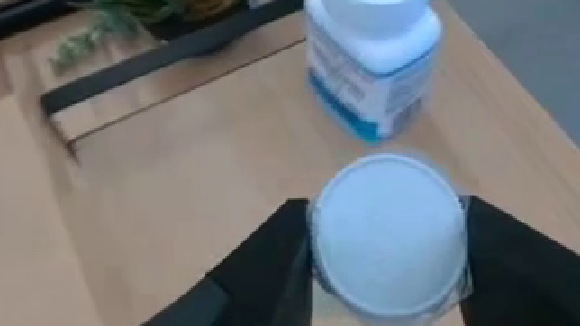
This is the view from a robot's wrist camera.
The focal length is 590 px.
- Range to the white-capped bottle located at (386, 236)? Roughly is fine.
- 0.09m.
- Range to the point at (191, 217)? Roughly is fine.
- 0.25m.
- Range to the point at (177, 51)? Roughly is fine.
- 0.24m.
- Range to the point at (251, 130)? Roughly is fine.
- 0.26m.
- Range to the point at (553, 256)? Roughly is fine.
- 0.08m.
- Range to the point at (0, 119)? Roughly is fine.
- 0.45m.
